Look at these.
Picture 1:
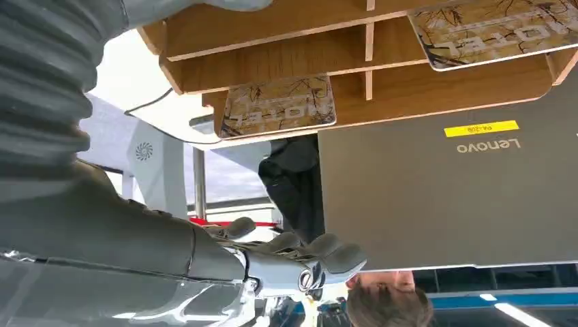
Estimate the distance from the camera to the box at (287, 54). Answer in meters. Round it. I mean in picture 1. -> 0.15
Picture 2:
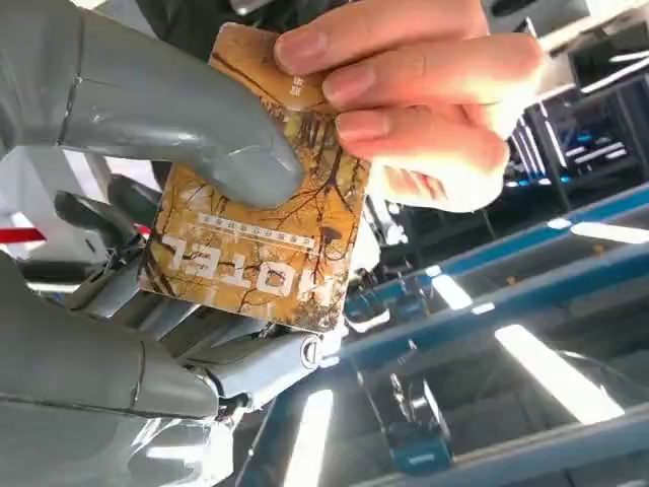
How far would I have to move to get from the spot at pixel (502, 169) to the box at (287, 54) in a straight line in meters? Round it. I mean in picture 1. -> 0.26
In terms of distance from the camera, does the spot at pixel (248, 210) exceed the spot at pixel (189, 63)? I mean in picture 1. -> Yes.
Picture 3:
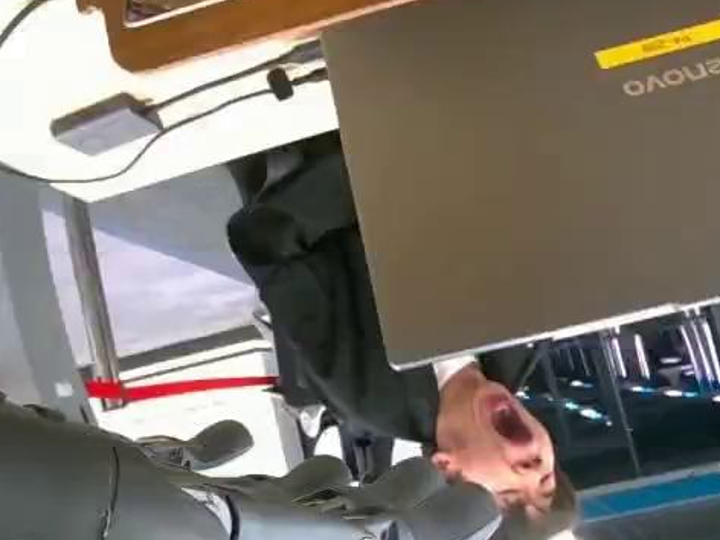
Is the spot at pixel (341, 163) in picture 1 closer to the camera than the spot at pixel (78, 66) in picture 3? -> Yes.
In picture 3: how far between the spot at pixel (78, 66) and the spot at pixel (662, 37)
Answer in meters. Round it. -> 0.35
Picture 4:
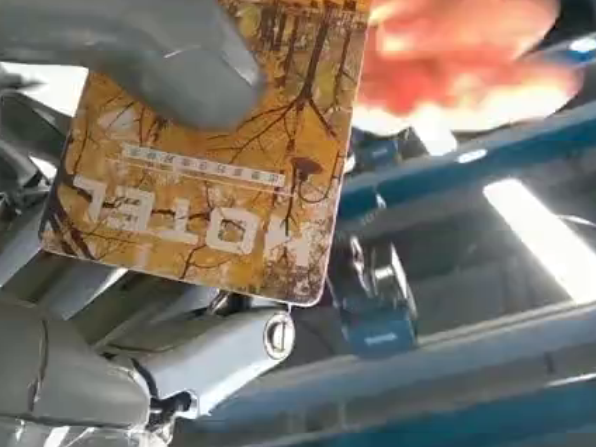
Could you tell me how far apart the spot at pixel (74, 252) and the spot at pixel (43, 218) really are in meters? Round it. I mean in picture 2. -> 0.14
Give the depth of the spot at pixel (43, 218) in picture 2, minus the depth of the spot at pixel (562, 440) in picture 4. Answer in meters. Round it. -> -1.03
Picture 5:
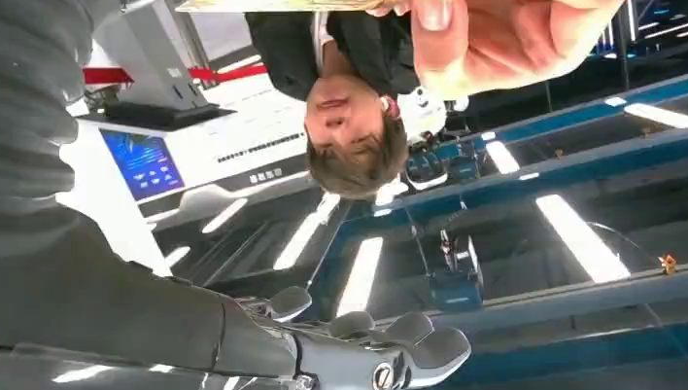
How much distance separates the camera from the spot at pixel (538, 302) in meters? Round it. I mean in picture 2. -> 3.75
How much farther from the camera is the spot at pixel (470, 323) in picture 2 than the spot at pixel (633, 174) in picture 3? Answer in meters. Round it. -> 3.44
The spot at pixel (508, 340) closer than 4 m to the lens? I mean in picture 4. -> Yes.
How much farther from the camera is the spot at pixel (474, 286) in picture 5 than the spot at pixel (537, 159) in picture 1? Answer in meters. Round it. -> 1.84
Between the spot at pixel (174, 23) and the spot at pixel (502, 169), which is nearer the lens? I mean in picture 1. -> spot at pixel (174, 23)
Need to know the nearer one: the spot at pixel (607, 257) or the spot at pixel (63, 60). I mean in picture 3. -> spot at pixel (607, 257)
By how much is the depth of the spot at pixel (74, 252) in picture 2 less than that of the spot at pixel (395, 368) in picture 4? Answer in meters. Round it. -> 1.22
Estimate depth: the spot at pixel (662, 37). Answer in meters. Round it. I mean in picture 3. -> 0.35
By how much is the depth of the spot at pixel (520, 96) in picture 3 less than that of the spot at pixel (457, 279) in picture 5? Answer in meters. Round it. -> 1.80
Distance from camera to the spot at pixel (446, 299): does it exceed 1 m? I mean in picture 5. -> Yes.
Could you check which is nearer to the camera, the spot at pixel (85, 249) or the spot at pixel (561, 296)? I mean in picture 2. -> spot at pixel (85, 249)
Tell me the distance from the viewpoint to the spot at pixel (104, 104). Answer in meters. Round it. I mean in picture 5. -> 1.28
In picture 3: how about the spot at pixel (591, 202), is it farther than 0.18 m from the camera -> Yes.
